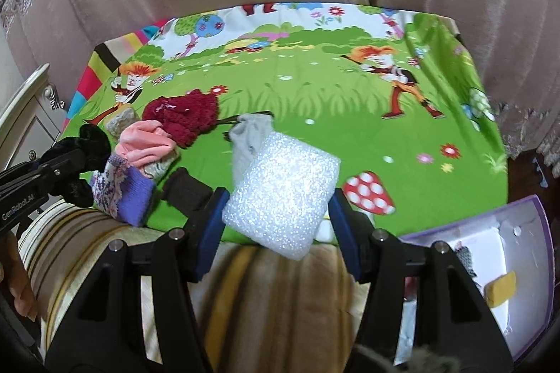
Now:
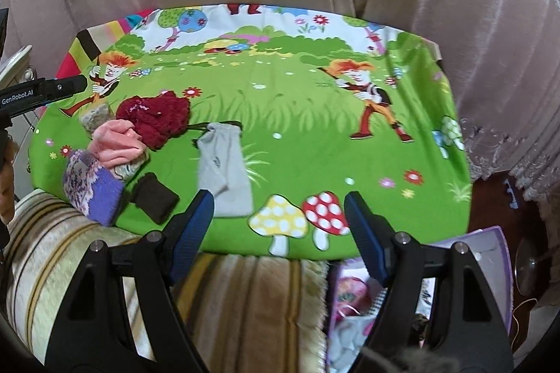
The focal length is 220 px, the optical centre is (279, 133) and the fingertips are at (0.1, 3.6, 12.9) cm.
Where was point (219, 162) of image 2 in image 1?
[254, 150]
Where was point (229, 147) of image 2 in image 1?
[262, 135]
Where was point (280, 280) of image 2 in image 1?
[329, 267]
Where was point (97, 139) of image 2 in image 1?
[124, 140]
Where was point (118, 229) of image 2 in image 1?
[149, 229]
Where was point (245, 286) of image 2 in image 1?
[292, 276]
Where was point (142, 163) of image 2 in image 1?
[172, 160]
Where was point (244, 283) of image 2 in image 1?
[291, 274]
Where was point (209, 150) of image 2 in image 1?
[242, 140]
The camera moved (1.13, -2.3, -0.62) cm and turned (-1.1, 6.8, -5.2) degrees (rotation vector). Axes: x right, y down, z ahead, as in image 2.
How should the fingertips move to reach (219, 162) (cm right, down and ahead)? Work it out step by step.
Match in image 1: (254, 150)
Lens distortion: small
Without the rotation = (254, 150) rotated by (1.1, -6.8, 5.2) degrees = (226, 142)
Shift in y = 142 - 162 = -20 px
Pixels from centre = 142 - 133 = 9 px
Depth = (focal length × move down - pixels from centre × move ahead) / shift = (220 × (-2.3) - 9 × (-0.62)) / (-20) = (-506 - (-5.58)) / (-20) = -500.42 / (-20) = 25.0 cm
Right of the camera ≈ -7.0 cm
Down from the camera ≈ 3.3 cm
From the fingertips = (right, down, depth) - fingertips = (-7.0, 3.3, 25.0) - (0.1, 3.6, 12.9) = (-7.1, -0.3, 12.1) cm
If I closed now, would that point be between the fingertips? no
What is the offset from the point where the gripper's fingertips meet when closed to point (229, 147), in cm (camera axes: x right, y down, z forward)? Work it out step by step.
Match in image 1: (262, 135)
Lens distortion: small
Without the rotation = (262, 135) rotated by (1.1, -6.8, 5.2) degrees = (235, 128)
Shift in y = 128 - 147 = -19 px
Pixels from centre = 128 - 133 = -5 px
Depth = (focal length × move down - pixels from centre × move ahead) / shift = (220 × (-2.3) - (-5) × (-0.62)) / (-19) = (-506 - 3.1) / (-19) = -509.1 / (-19) = 26.8 cm
Right of the camera = (x - centre x) × depth / focal length = (229 - 279) × 26.8 / 220 = -6.1 cm
Down from the camera = (y - centre y) × depth / focal length = (147 - 133) × 26.8 / 220 = 1.7 cm
From the fingertips = (right, down, depth) - fingertips = (-6.1, 1.7, 26.8) - (0.1, 3.6, 12.9) = (-6.2, -1.9, 13.9) cm
If I closed now, would that point be between the fingertips? no
